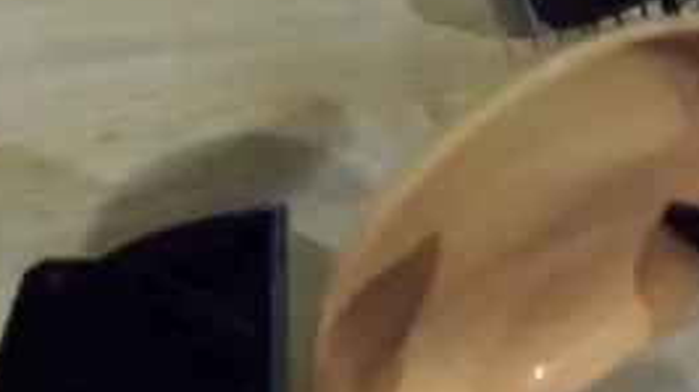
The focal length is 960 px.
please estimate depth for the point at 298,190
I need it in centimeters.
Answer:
50.5 centimeters
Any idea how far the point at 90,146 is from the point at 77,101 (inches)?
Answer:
0.9 inches
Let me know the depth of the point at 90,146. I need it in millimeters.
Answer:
442 millimeters
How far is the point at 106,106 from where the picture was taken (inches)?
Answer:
17.7 inches
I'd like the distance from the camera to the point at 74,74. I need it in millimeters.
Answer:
443 millimeters
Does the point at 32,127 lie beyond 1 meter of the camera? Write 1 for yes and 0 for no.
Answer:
0
